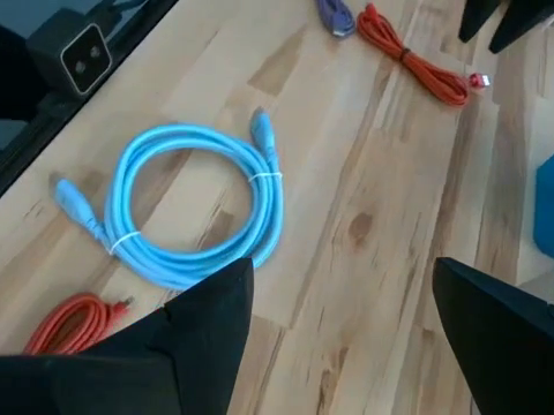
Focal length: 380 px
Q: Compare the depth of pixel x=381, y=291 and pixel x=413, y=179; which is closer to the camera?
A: pixel x=381, y=291
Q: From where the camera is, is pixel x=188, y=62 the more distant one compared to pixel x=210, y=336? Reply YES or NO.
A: YES
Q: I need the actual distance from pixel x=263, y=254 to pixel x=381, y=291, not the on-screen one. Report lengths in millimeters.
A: ~100 mm
